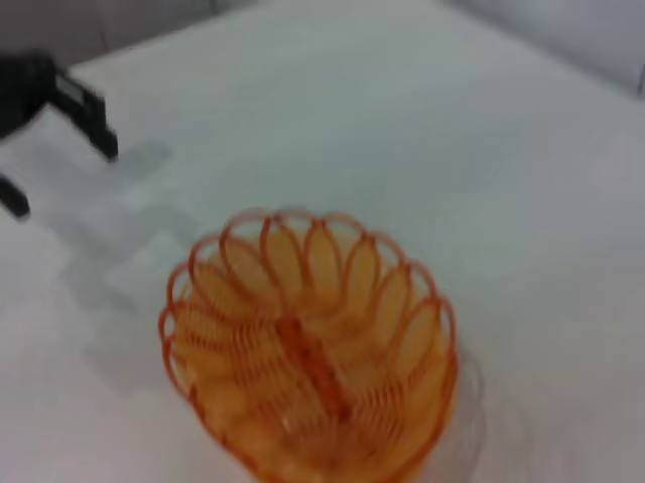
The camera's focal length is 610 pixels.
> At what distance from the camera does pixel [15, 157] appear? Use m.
0.577
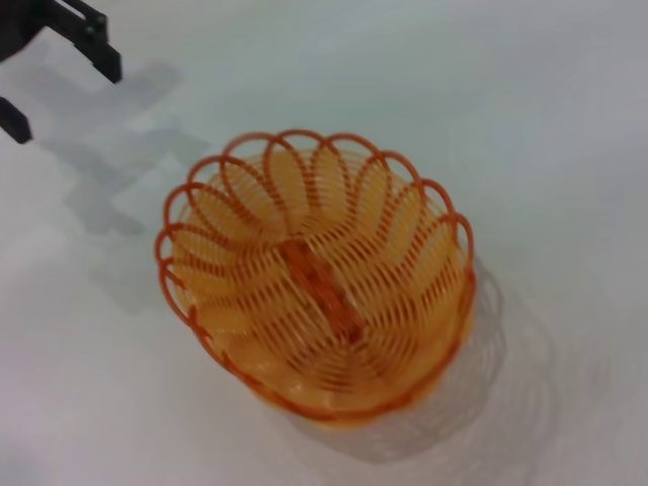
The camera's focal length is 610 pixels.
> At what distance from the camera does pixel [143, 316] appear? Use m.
0.351
